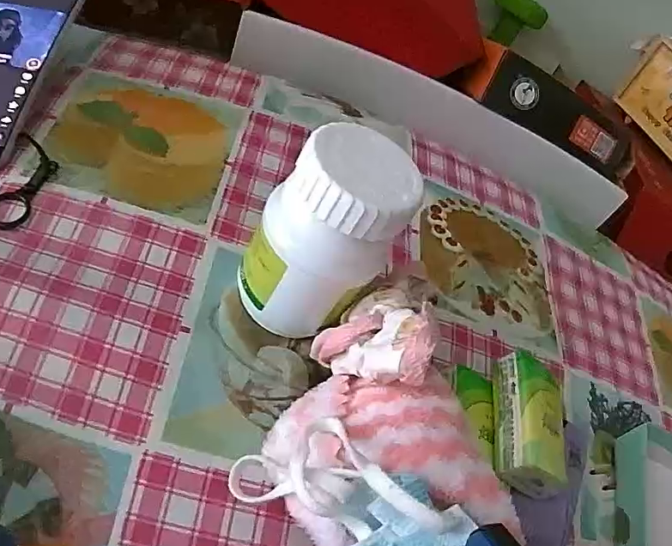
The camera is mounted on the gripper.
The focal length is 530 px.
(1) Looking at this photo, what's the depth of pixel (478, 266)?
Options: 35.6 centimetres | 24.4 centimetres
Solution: 35.6 centimetres
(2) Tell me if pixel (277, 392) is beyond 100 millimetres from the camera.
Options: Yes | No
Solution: Yes
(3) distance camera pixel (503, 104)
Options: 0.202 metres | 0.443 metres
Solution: 0.443 metres
